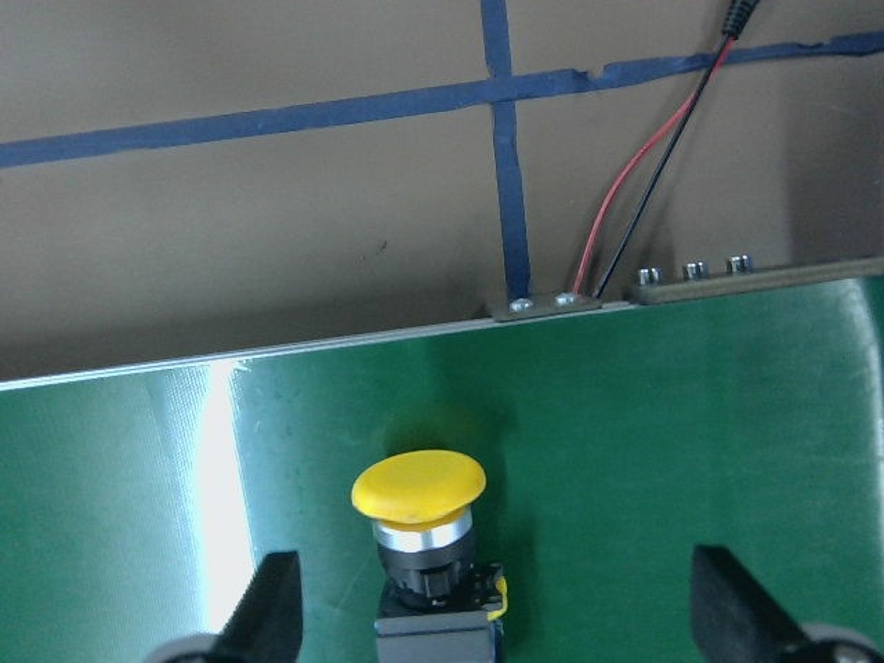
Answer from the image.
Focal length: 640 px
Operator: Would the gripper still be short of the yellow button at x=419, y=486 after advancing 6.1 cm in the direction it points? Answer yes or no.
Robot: no
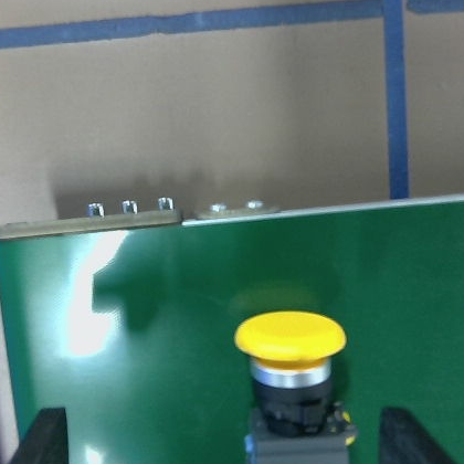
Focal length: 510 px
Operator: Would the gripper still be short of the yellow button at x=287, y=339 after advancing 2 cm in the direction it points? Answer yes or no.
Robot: yes
